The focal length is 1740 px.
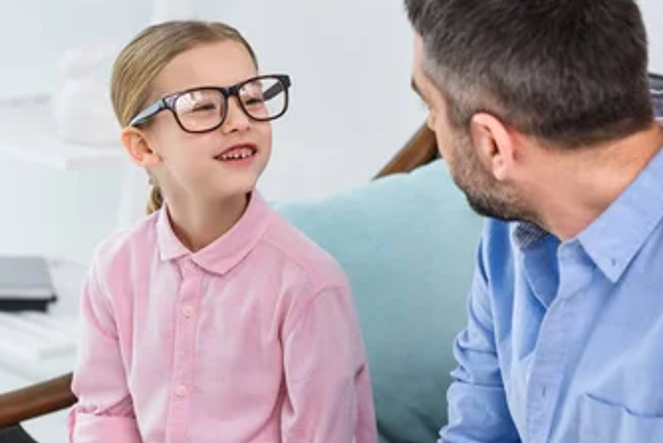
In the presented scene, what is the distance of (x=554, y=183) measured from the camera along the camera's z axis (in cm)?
149

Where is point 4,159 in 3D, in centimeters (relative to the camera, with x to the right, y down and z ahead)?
(-70, -13, 377)

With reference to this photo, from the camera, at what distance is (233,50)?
1889 millimetres

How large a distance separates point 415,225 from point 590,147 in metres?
0.87

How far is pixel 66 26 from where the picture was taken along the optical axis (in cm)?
350

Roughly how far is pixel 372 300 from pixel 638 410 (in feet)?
2.69

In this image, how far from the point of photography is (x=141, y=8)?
3330mm

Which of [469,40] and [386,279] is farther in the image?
[386,279]

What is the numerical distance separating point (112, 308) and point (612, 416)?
72 cm

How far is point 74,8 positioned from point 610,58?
2.21 metres

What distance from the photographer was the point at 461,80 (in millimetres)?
1457

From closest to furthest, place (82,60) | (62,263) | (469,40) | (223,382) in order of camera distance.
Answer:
(469,40) → (223,382) → (82,60) → (62,263)

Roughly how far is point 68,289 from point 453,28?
198cm

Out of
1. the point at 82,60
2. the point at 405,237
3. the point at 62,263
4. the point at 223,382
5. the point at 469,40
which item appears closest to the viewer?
the point at 469,40

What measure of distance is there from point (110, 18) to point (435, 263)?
132 centimetres

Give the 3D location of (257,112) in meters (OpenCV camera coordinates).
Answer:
(-0.08, -0.12, 1.88)

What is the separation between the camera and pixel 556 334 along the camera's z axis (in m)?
1.53

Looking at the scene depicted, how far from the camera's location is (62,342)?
3.02m

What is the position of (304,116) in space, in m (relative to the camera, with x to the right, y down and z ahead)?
(-0.05, -0.18, 3.03)

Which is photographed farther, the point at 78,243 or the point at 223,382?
the point at 78,243

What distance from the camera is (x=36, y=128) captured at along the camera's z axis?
3104 mm

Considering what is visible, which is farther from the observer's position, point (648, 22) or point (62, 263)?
point (62, 263)

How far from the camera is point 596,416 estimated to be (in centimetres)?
150
